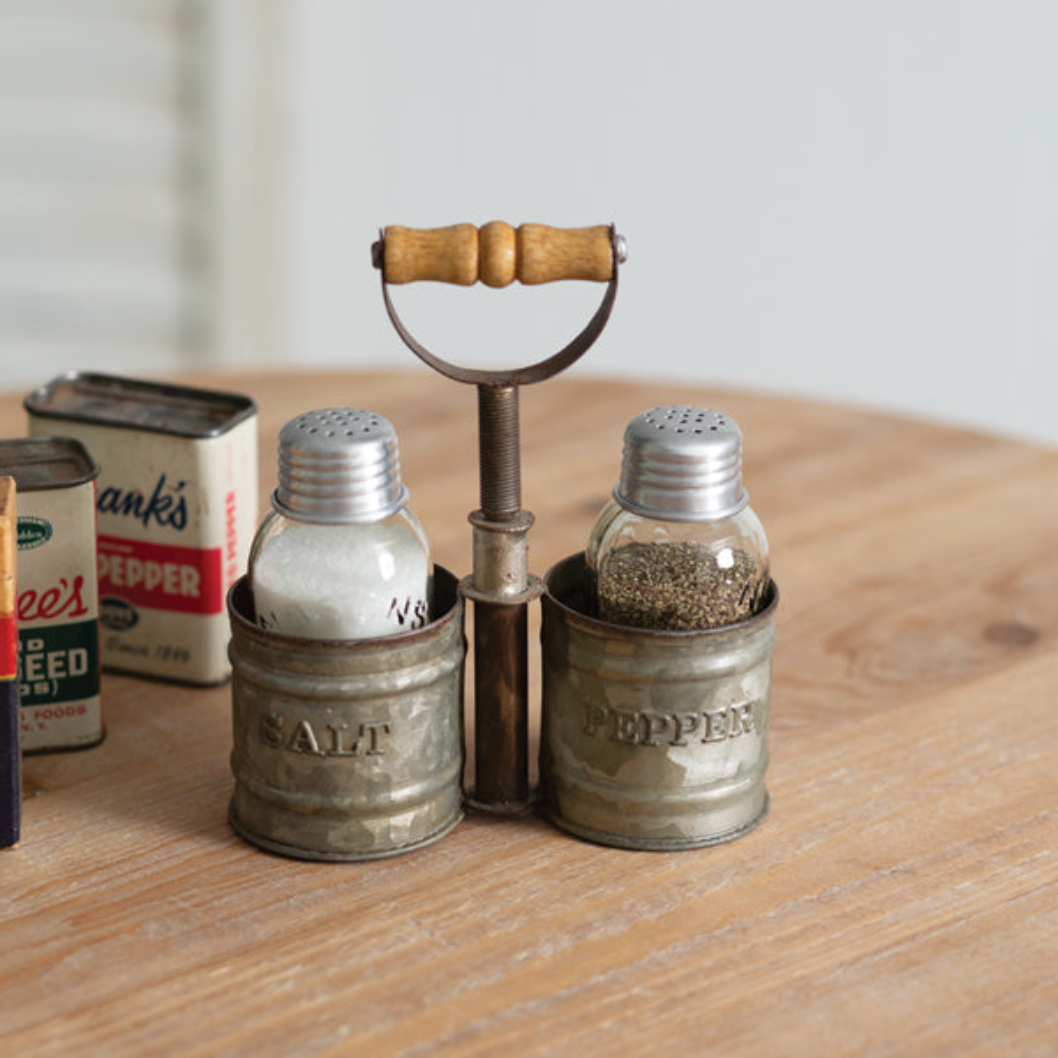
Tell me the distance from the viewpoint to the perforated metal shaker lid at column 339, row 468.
Its depth is about 28.2 inches.

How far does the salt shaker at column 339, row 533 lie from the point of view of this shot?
The camera is 29.1 inches from the salt shaker at column 339, row 533.

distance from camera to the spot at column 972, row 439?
44.9 inches.

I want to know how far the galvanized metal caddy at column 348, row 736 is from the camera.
Approximately 29.1 inches.

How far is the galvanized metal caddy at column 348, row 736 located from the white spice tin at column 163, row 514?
About 5.6 inches, straight-line.

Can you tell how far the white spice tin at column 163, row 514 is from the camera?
33.3 inches from the camera.

